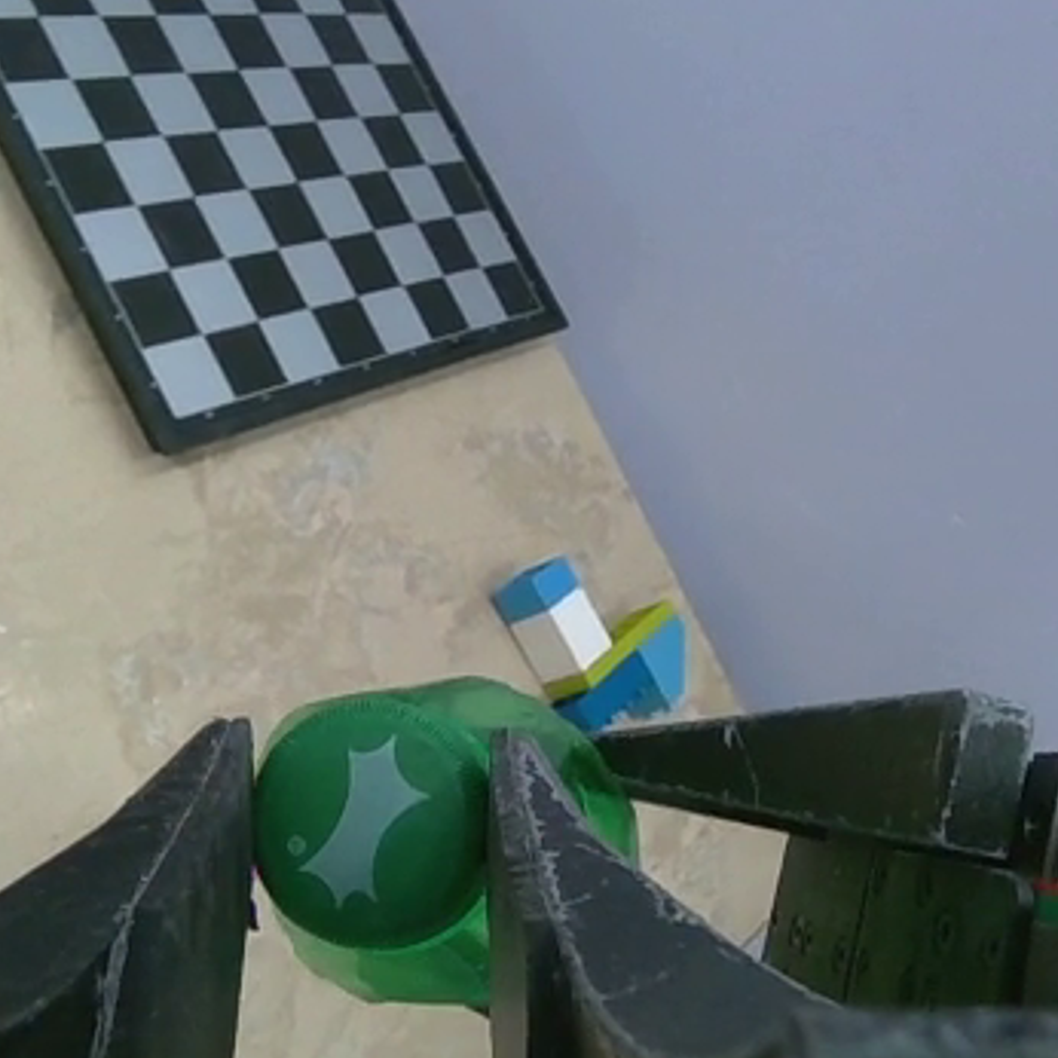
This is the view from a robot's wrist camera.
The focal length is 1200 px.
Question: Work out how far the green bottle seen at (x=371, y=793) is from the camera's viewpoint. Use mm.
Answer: The camera is 139 mm from the green bottle seen at (x=371, y=793).

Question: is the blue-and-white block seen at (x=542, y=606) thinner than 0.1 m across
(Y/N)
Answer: Y

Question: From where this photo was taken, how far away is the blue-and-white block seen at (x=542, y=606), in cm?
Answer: Somewhere near 63.6 cm.

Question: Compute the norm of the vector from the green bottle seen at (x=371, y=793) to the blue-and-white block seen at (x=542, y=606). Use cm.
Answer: Around 50.1 cm.

